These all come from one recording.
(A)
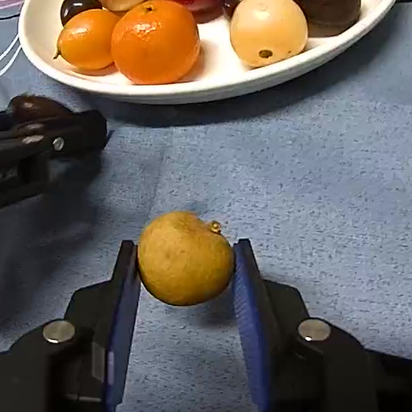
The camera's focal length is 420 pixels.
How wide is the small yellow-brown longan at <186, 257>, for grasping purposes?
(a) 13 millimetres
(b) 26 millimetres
(b) 26 millimetres
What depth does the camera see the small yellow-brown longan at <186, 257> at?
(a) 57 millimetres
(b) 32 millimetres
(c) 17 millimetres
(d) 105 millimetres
(d) 105 millimetres
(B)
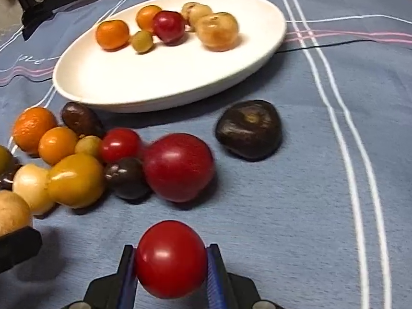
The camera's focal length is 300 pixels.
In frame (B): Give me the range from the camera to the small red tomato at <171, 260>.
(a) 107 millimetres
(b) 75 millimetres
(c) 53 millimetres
(a) 107 millimetres
